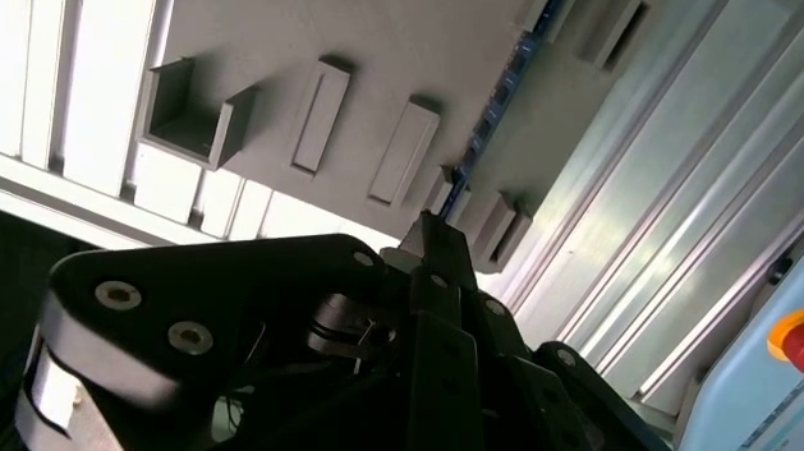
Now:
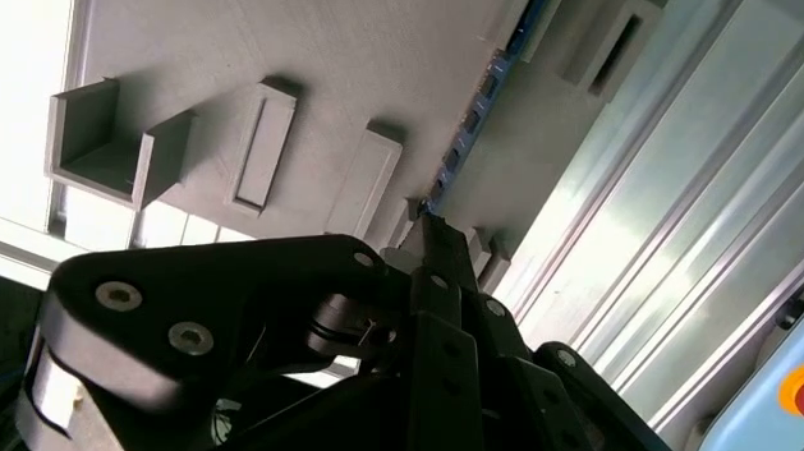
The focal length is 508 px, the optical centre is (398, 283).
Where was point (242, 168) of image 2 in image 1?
[299, 136]
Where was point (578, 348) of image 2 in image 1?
[589, 306]
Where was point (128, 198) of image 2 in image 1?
[206, 160]
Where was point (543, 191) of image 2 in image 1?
[561, 159]
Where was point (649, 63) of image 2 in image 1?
[655, 45]
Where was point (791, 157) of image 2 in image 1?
[779, 129]
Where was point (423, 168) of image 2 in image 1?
[457, 137]
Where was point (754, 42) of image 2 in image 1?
[746, 27]
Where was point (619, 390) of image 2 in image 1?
[625, 344]
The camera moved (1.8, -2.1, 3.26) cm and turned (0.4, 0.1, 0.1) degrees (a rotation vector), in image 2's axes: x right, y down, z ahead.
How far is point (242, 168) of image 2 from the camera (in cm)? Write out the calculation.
Match in image 1: (299, 136)
Lens distortion: small
With the camera's turn undone = (299, 136) rotated by (-0.4, -0.1, -0.1) degrees = (298, 140)
Parallax in x = 298 - 242 = 56 px
Pixels from centre = 298 - 398 = -100 px
Depth = (focal length × move right - pixels from centre × move ahead) / parallax = (508 × 1.8 - (-100) × 3.26) / 56 = (914.4 - (-326)) / 56 = 1240.4 / 56 = 22.2 cm
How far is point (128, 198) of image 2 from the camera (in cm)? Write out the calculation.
Match in image 1: (206, 160)
Lens distortion: small
With the camera's turn undone = (206, 160) rotated by (-0.4, -0.1, -0.1) degrees = (205, 164)
Parallax in x = 205 - 128 = 77 px
Pixels from centre = 205 - 398 = -193 px
Depth = (focal length × move right - pixels from centre × move ahead) / parallax = (508 × 1.8 - (-193) × 3.26) / 77 = (914.4 - (-629.18)) / 77 = 1543.58 / 77 = 20.0 cm
